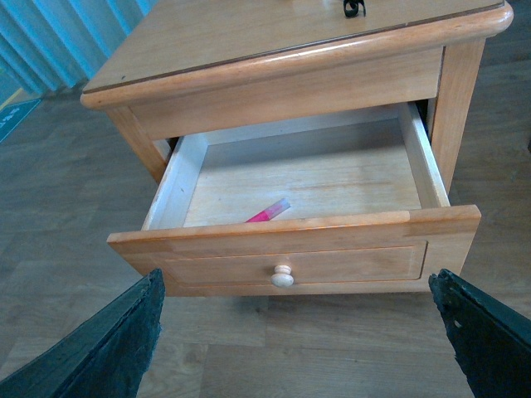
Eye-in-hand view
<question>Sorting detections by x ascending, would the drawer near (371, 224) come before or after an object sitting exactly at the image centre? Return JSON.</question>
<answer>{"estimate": "after"}</answer>
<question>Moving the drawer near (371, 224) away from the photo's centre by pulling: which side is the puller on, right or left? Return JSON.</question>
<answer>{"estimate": "right"}</answer>
